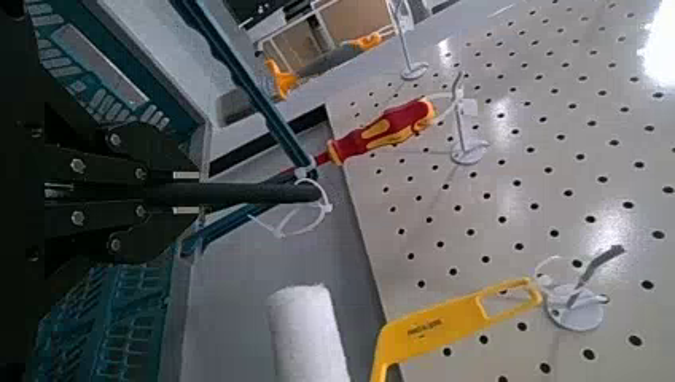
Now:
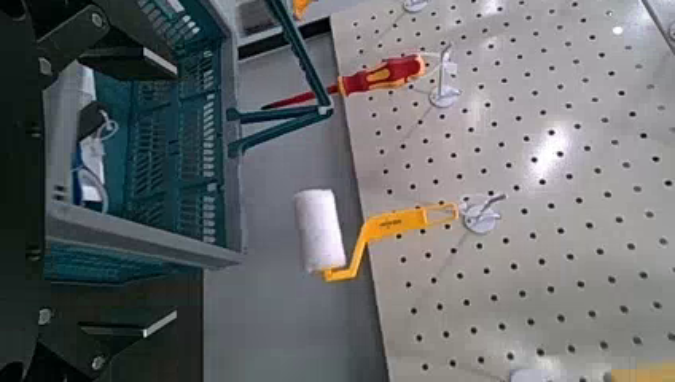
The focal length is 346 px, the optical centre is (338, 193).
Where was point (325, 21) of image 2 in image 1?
[321, 108]
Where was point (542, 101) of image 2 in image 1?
[605, 130]
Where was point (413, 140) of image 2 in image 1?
[441, 210]
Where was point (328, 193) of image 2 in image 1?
[318, 290]
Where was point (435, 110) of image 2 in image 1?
[462, 169]
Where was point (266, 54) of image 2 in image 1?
[263, 154]
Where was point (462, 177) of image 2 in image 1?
[523, 247]
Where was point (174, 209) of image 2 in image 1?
[99, 343]
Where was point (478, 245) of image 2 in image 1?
[586, 354]
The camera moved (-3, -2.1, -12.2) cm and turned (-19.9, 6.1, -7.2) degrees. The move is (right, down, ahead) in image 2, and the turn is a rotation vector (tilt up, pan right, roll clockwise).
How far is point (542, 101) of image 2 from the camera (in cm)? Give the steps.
In image 1: (605, 130)
Lens distortion: small
With the camera's turn undone = (605, 130) rotated by (19.9, -6.1, 7.2) degrees = (589, 38)
Parallax in y = 38 - 101 = -63 px
Pixels from centre = 38 - 193 = -155 px
Depth = (focal length * move down - pixels from centre * move ahead) / parallax = (346 * (-2.1) - (-155) * (-12.2)) / (-63) = (-726.6 - 1891) / (-63) = -2617.6 / (-63) = 41.5 cm
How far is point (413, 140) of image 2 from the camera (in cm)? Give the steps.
In image 1: (441, 210)
Lens distortion: small
With the camera's turn undone = (441, 210) rotated by (19.9, -6.1, 7.2) degrees = (410, 99)
Parallax in y = 99 - 140 = -41 px
Pixels from centre = 99 - 193 = -94 px
Depth = (focal length * move down - pixels from centre * move ahead) / parallax = (346 * (-2.1) - (-94) * (-12.2)) / (-41) = (-726.6 - 1146.8) / (-41) = -1873.4 / (-41) = 45.7 cm
